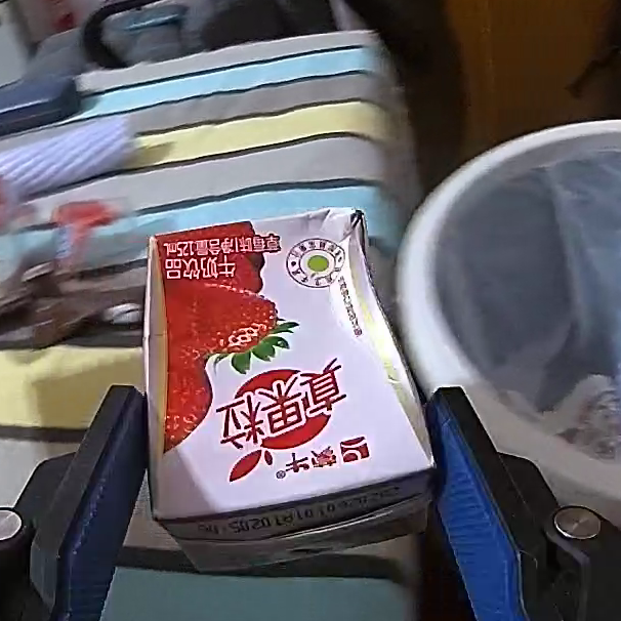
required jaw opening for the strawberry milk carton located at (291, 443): 4.8 cm
